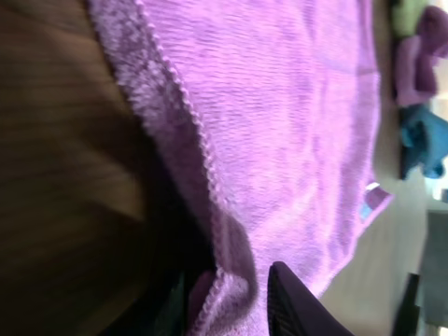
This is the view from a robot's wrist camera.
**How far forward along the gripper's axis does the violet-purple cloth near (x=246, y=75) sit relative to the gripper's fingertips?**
73 mm

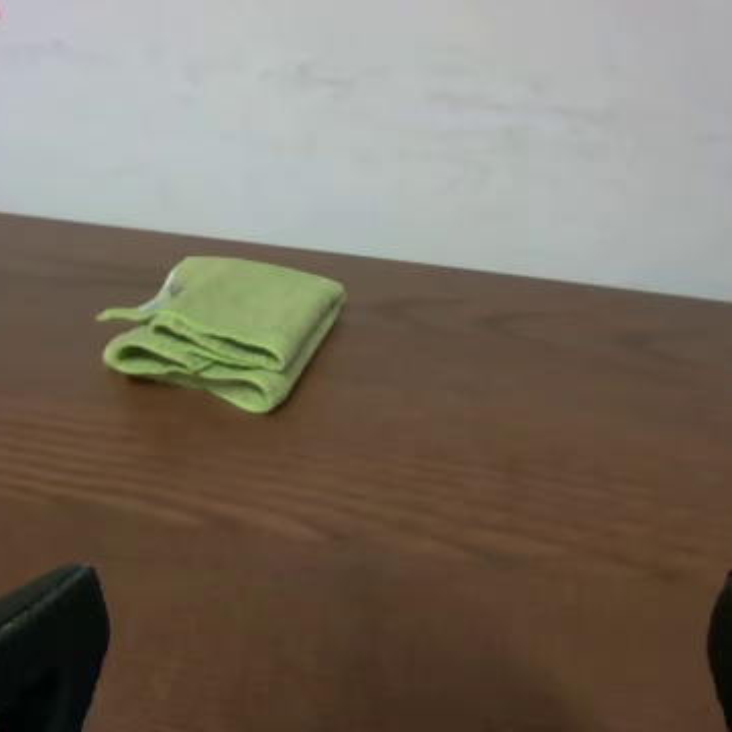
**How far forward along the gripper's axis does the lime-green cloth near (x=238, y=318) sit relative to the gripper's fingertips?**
321 mm

